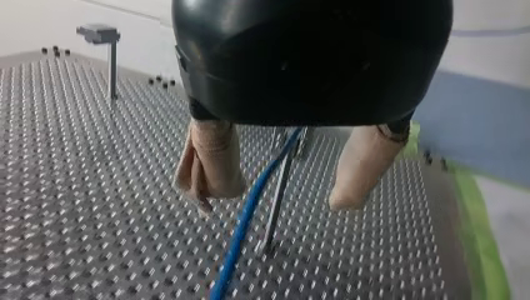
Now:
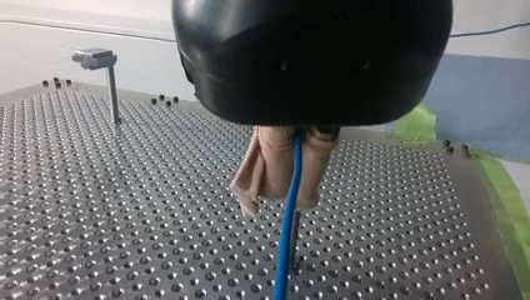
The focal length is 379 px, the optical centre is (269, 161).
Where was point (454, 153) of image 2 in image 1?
[432, 164]
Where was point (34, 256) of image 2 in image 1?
[26, 215]
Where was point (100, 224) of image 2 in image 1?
[91, 192]
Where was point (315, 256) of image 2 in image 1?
[290, 243]
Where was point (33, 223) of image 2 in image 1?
[26, 184]
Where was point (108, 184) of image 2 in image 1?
[100, 156]
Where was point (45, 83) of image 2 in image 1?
[44, 50]
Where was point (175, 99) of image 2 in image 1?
[172, 82]
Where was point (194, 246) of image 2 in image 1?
[178, 222]
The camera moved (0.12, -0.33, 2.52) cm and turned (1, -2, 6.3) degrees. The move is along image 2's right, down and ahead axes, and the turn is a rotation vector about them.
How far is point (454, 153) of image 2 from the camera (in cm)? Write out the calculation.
In image 1: (432, 164)
Lens distortion: small
Corrected for the turn = (432, 164) rotated by (-1, 2, -6.3) degrees = (448, 152)
Parallax in x = 448 - 454 = -6 px, too small to triangulate
Depth by eye ≈ 63.7 cm
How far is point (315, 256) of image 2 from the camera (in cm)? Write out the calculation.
In image 1: (290, 243)
Lens distortion: small
Corrected for the turn = (290, 243) rotated by (-1, 2, -6.3) degrees = (313, 247)
Parallax in y = 247 - 256 = -9 px, too small to triangulate
Depth by eye ≈ 37.1 cm
